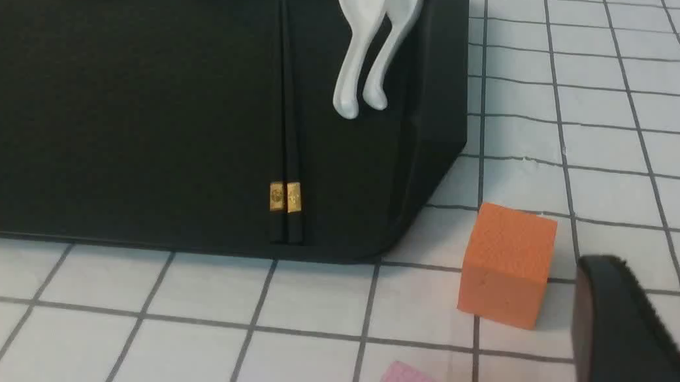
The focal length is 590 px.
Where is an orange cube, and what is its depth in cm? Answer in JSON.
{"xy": [509, 264], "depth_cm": 22.7}
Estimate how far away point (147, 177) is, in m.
0.30
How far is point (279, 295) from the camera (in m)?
0.25
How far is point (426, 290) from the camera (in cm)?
25.5
